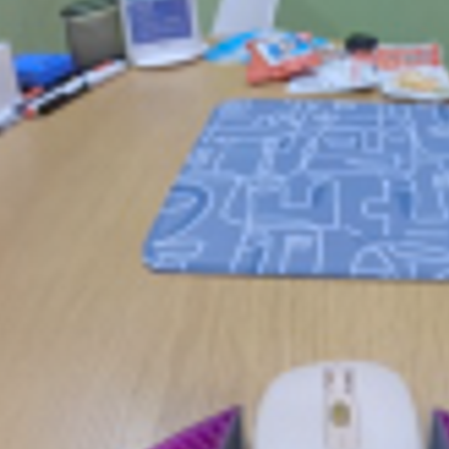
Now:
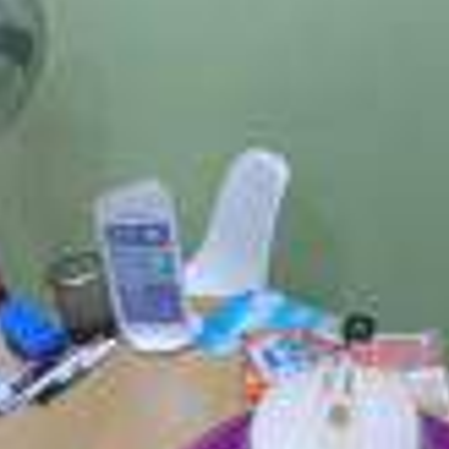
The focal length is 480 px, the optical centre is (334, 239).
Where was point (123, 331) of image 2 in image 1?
[130, 54]
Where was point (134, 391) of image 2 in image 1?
[139, 92]
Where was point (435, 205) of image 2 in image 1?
[435, 10]
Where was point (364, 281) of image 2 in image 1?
hidden
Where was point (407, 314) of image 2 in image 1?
hidden
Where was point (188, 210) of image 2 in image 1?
hidden
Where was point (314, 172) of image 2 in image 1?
out of view
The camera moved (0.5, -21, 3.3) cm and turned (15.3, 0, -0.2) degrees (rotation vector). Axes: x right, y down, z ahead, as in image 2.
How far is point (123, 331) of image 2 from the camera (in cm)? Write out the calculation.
In image 1: (130, 54)
Lens distortion: too large to triangulate
Estimated depth ≈ 57.7 cm
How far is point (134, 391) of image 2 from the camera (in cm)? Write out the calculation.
In image 1: (139, 92)
Lens distortion: too large to triangulate
Estimated depth ≈ 50.7 cm
